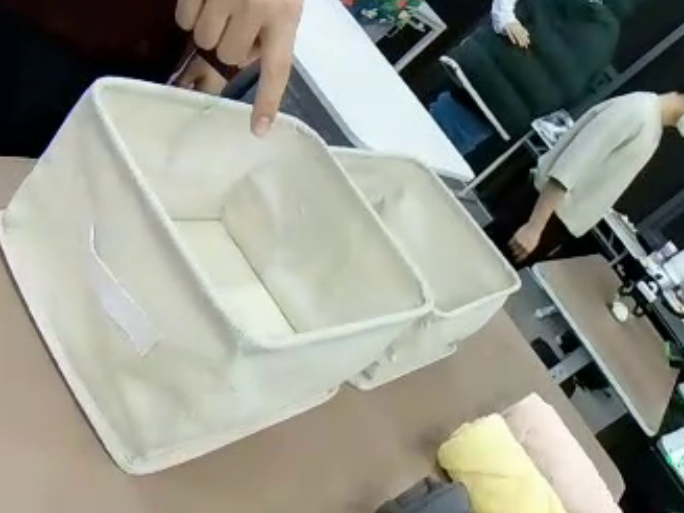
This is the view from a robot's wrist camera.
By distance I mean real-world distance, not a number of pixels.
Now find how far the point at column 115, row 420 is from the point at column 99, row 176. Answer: 152 millimeters
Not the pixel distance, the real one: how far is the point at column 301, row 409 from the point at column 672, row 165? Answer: 4124 millimeters
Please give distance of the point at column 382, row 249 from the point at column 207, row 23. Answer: 260 millimeters
